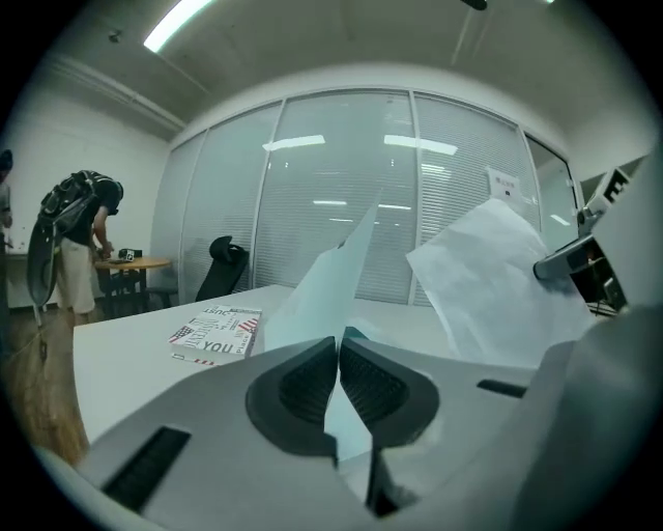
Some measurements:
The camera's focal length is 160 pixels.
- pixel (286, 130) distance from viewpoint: 1015 mm
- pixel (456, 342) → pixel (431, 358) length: 189 mm
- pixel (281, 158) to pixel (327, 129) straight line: 410 mm
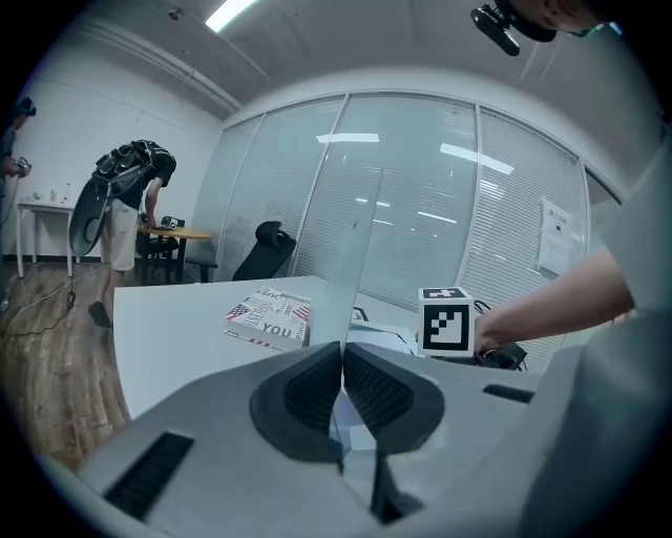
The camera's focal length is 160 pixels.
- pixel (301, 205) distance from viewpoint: 1151 mm
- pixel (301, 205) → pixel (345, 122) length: 799 mm
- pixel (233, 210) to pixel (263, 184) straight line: 471 mm
